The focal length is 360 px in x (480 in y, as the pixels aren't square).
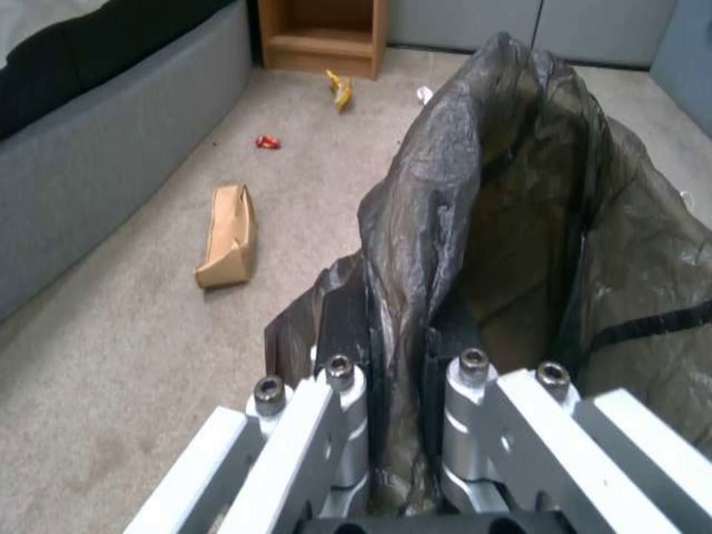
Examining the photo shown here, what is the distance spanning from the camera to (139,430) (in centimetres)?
47.7

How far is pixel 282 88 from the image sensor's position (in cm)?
116.5

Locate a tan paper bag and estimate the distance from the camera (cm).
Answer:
(225, 239), 63.8 cm

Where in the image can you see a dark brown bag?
(519, 223)

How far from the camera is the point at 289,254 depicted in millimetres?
687

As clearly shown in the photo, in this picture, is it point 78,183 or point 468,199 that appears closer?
point 468,199

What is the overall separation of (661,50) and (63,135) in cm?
169.9

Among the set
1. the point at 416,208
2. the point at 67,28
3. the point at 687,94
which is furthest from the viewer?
the point at 687,94

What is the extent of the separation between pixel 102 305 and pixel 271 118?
0.602 meters

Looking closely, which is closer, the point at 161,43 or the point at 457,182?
the point at 457,182

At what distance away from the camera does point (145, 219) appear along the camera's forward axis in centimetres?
74.2

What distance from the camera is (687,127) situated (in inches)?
41.22

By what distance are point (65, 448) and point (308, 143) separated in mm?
698

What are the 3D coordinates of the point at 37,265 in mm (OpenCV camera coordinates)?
(-527, -6, 593)

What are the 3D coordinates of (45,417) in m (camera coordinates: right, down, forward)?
(-0.415, 0.148, 0.479)

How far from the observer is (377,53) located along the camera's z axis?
4.091ft

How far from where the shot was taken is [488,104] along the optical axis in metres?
0.142

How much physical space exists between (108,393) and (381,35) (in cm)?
117.5

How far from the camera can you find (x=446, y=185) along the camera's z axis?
0.390 feet
